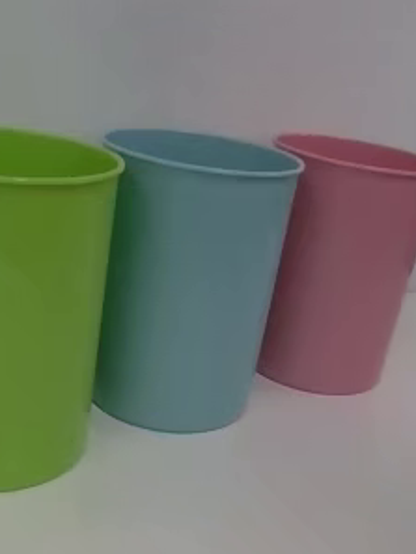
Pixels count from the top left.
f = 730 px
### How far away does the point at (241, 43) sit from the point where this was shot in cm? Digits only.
67.1

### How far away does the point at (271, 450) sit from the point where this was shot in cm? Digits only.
57.5

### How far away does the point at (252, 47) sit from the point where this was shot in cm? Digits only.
67.8

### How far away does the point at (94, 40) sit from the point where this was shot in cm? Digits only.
58.3

